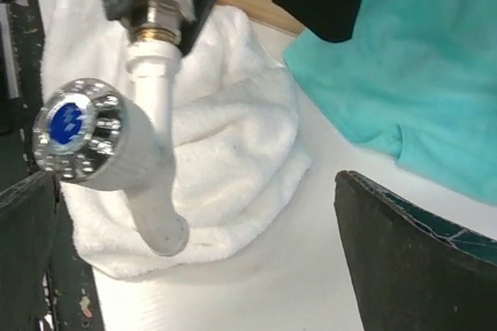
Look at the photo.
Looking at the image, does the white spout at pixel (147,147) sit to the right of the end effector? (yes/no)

no

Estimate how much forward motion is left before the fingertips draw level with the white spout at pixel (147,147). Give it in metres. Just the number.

0.031

